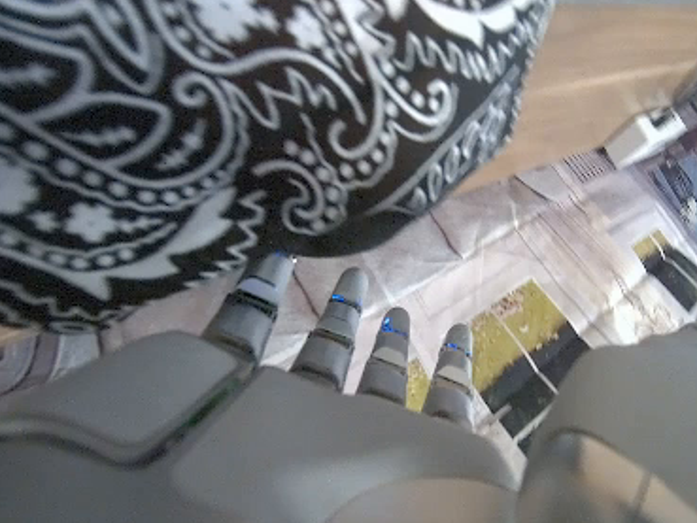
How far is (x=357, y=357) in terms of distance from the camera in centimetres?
42.3

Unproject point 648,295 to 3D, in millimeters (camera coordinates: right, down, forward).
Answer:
(411, 42, 506)

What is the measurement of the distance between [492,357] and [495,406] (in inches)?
2.03

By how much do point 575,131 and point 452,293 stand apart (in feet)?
0.955

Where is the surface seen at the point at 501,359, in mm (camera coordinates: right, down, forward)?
(175, 103, 447)

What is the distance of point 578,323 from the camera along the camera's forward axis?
0.467 metres

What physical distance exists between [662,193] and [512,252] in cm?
43.4

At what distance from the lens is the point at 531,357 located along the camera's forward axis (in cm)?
44.7

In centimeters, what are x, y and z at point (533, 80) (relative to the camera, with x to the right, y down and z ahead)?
(17.3, -15.5, 37.6)

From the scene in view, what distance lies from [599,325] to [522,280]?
109 millimetres

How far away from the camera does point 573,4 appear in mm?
303

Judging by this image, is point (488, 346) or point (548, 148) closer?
point (488, 346)

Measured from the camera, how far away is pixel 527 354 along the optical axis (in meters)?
0.449

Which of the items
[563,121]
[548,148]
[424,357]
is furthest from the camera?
[548,148]

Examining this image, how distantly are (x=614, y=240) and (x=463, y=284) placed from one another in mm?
264

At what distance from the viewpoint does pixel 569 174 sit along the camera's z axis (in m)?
0.634

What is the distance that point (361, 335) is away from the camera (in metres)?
0.432

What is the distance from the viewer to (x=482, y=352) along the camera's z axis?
45.1cm

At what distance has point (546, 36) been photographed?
0.323 m

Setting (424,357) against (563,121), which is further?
(563,121)

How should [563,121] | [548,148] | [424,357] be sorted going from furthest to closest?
[548,148]
[563,121]
[424,357]

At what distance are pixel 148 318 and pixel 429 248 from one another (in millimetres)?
291
